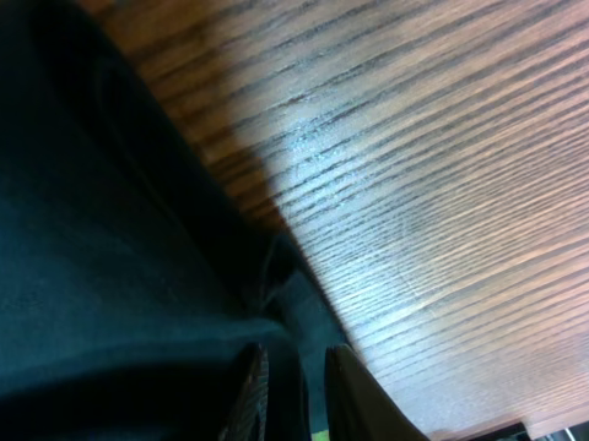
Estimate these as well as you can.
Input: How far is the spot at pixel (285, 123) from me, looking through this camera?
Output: Approximately 9.5 cm
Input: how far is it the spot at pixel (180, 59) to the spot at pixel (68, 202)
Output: Approximately 4.4 cm
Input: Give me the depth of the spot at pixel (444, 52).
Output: Approximately 9.1 cm
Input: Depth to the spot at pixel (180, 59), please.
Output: Approximately 8.2 cm
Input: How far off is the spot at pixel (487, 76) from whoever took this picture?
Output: Approximately 9.7 cm
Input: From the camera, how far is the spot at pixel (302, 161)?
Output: Approximately 10.4 cm
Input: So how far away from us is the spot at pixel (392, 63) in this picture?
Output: Approximately 9.1 cm
